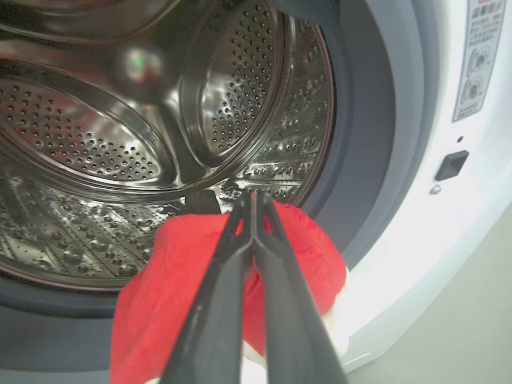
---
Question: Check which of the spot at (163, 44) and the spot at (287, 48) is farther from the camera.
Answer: the spot at (287, 48)

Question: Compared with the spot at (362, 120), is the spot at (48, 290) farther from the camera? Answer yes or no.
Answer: yes

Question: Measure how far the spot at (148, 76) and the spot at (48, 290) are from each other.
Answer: 35.0 cm

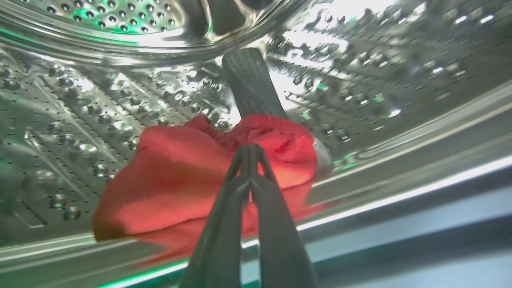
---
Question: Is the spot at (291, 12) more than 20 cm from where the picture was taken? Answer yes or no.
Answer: yes

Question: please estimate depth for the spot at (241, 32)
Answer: 31.6 cm

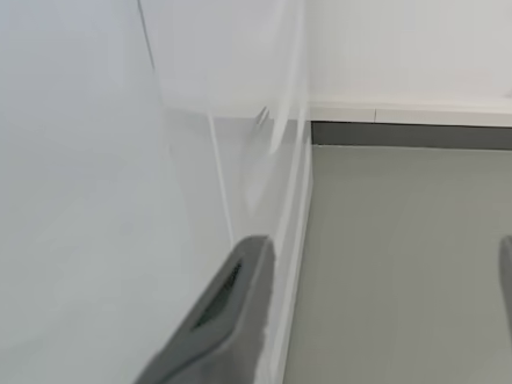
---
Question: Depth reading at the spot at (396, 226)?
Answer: 76.3 cm

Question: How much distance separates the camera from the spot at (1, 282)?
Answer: 30.2 cm

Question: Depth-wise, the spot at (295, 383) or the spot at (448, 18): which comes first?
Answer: the spot at (295, 383)

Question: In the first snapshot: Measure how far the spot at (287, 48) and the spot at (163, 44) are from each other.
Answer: 22.8 cm

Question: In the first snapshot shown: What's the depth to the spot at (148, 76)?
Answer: 43.7 cm

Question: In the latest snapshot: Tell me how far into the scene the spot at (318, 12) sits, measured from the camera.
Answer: 80.5 cm

